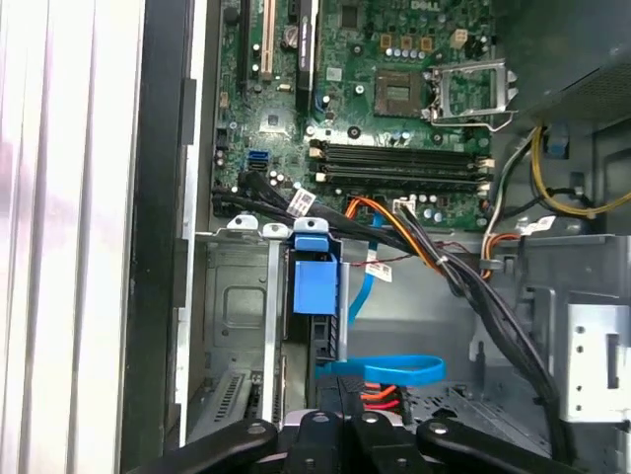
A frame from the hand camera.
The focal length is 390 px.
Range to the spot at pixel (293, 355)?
Approx. 200 mm
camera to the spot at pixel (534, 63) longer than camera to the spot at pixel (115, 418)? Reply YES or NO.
YES
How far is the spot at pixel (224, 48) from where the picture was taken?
Approx. 338 mm
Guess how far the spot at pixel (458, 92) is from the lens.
Approx. 351 mm
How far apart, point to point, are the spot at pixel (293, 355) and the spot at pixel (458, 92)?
Approx. 283 mm
